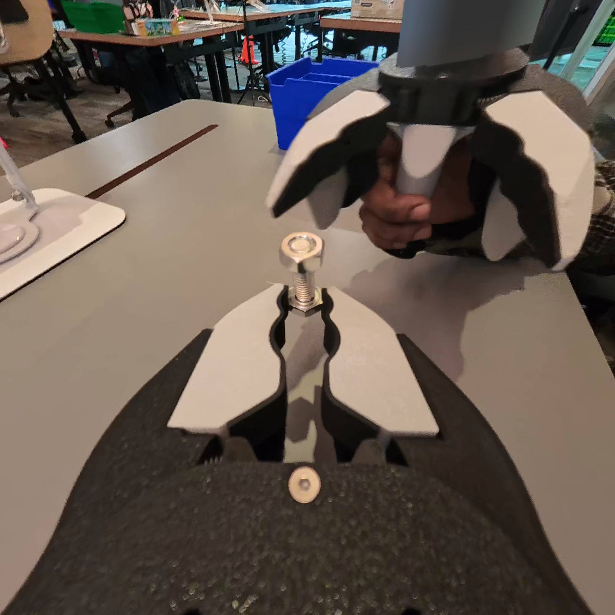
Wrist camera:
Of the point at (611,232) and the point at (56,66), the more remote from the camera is the point at (56,66).
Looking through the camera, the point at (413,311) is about 24 centimeters away.
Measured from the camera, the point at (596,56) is 335 centimeters away.
